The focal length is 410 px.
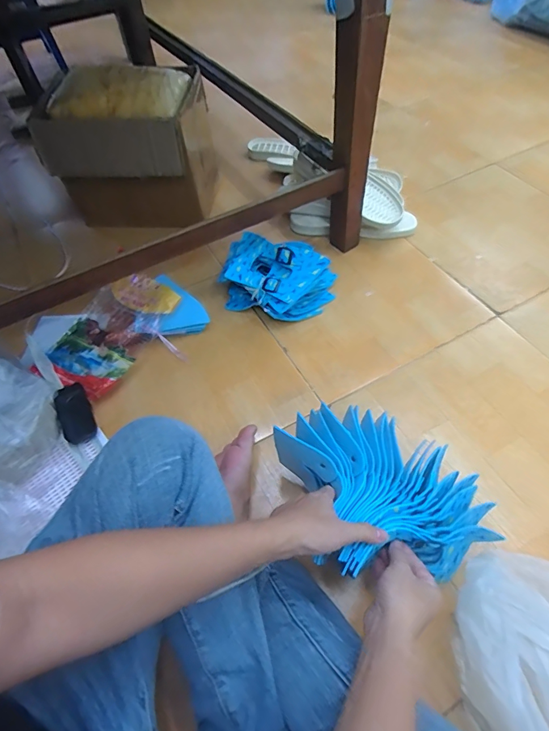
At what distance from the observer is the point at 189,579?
0.34m

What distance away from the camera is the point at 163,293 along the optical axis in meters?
0.79

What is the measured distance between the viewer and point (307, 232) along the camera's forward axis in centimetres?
94.6

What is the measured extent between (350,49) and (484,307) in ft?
1.67

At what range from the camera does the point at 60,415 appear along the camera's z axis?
69.0 centimetres

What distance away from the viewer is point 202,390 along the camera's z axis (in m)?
0.73

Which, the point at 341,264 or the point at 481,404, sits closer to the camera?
the point at 481,404

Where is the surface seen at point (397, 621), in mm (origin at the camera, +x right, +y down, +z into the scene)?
(115, 241, 381)

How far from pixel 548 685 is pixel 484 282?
0.67 m

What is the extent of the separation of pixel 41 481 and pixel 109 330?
0.29m

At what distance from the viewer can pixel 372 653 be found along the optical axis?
367 millimetres

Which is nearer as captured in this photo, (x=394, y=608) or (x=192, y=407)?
(x=394, y=608)

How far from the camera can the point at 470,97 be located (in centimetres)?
132.6

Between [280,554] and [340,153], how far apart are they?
2.250ft

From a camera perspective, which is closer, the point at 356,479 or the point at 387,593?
the point at 387,593

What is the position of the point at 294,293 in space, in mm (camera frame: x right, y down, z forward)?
(36, -134, 756)

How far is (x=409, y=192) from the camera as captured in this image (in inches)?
39.53

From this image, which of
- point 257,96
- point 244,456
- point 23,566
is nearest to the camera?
point 23,566

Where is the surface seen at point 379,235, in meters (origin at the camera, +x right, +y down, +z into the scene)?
(0.239, -0.296, 0.923)

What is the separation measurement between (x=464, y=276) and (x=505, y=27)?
59.87 inches

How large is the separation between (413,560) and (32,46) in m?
2.03

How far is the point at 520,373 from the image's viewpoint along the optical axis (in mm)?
713

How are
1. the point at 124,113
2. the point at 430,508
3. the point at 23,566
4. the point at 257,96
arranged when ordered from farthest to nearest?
1. the point at 257,96
2. the point at 124,113
3. the point at 430,508
4. the point at 23,566
